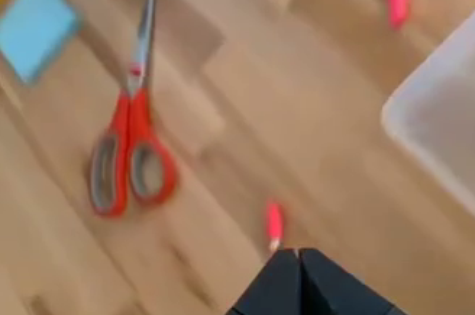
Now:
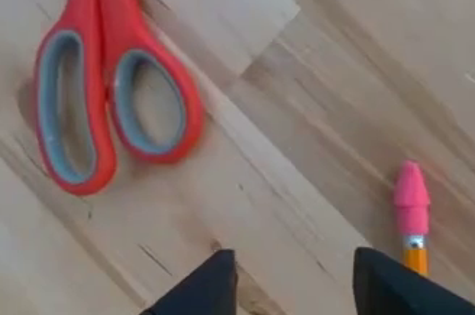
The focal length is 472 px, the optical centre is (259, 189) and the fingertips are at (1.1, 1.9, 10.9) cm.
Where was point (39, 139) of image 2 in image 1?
[89, 191]
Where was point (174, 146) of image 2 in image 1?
[159, 194]
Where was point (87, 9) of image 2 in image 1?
[122, 122]
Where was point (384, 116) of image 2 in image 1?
[264, 177]
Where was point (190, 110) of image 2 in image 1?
[169, 175]
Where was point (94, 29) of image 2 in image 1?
[124, 133]
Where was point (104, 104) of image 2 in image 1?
[125, 172]
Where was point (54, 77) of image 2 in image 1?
[101, 158]
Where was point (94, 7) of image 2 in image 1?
[126, 121]
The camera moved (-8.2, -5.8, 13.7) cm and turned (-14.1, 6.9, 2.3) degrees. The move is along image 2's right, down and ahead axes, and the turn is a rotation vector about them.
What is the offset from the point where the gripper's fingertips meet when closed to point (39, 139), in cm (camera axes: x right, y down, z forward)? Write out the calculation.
Same point in image 1: (89, 191)
Lens distortion: small
Without the rotation = (89, 191) rotated by (14.1, -6.9, -2.3) degrees = (13, 78)
Parallax in y = 78 - 139 = -61 px
Pixels from centre = 78 - 189 = -111 px
Depth = (focal length * move down - pixels from centre * move ahead) / parallax = (472 * (-5.8) - (-111) * 13.7) / (-61) = (-2737.6 - (-1520.7)) / (-61) = -1216.9 / (-61) = 19.9 cm
Right of the camera = (x - centre x) * depth / focal length = (39 - 259) * 19.9 / 472 = -9.3 cm
Down from the camera = (y - centre y) * depth / focal length = (139 - 189) * 19.9 / 472 = -2.1 cm
Offset = (right, down, depth) - fingertips = (-9.3, -2.1, 19.9) - (1.1, 1.9, 10.9) = (-10.4, -4.0, 9.0) cm
Between the fingers? no
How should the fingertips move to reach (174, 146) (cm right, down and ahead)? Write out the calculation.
Same point in image 1: (159, 194)
Lens distortion: small
Without the rotation = (159, 194) rotated by (14.1, -6.9, -2.3) degrees = (92, 79)
Parallax in x = 92 - 174 = -82 px
Pixels from centre = 92 - 259 = -167 px
Depth = (focal length * move right - pixels from centre * move ahead) / parallax = (472 * (-8.2) - (-167) * 13.7) / (-82) = (-3870.4 - (-2287.9)) / (-82) = -1582.5 / (-82) = 19.3 cm
Right of the camera = (x - centre x) * depth / focal length = (174 - 259) * 19.3 / 472 = -3.5 cm
Down from the camera = (y - centre y) * depth / focal length = (146 - 189) * 19.3 / 472 = -1.8 cm
Offset = (right, down, depth) - fingertips = (-3.5, -1.8, 19.3) - (1.1, 1.9, 10.9) = (-4.6, -3.7, 8.4) cm
Between the fingers? no
